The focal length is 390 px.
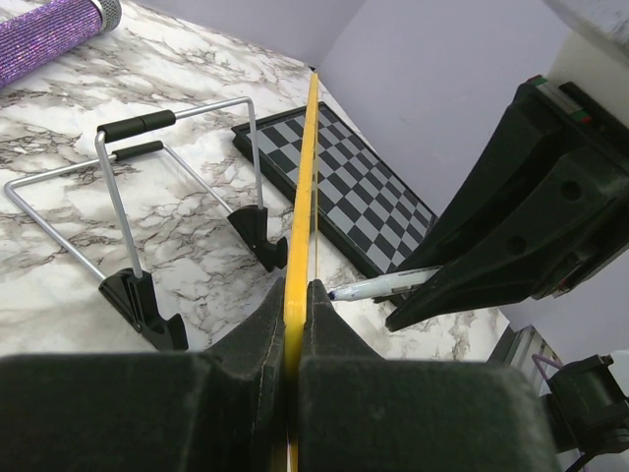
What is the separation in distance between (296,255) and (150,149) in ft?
1.046

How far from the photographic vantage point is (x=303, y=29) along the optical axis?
0.811m

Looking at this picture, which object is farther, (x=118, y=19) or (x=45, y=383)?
(x=118, y=19)

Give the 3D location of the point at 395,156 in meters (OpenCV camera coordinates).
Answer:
(0.173, -0.185, 0.849)

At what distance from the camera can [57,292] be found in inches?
10.00

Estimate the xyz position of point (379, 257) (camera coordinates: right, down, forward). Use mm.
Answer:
(83, 22, 510)

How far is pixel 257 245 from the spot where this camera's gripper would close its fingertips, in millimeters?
236

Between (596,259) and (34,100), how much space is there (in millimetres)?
432

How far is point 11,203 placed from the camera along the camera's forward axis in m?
0.271

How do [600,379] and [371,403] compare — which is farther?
[600,379]

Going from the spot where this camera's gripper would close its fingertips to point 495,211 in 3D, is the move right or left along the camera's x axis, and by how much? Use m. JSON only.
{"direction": "right", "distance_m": 0.088}

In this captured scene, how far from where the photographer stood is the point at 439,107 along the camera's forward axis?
778mm

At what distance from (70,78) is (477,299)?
424mm

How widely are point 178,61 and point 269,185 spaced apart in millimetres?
228

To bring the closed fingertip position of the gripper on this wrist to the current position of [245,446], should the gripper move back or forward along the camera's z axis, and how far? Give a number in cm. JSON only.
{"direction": "back", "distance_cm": 9.1}

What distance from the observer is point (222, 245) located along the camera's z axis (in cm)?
37.4

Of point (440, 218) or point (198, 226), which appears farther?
point (198, 226)

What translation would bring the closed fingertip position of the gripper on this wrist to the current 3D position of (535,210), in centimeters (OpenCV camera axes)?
(9.3, -3.1, 0.3)

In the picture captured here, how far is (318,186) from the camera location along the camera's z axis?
0.522 m

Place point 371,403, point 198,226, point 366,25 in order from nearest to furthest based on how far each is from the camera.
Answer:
point 371,403, point 198,226, point 366,25

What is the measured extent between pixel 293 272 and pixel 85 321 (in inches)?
8.22

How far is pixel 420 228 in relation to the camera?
654mm

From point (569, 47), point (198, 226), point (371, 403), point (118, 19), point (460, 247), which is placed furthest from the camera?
point (118, 19)

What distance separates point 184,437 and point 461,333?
59.4 cm

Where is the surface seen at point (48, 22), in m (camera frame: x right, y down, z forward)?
(-0.248, -0.202, 0.352)

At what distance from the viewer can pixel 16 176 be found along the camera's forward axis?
0.284 m

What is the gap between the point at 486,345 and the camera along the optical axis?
59.8 cm
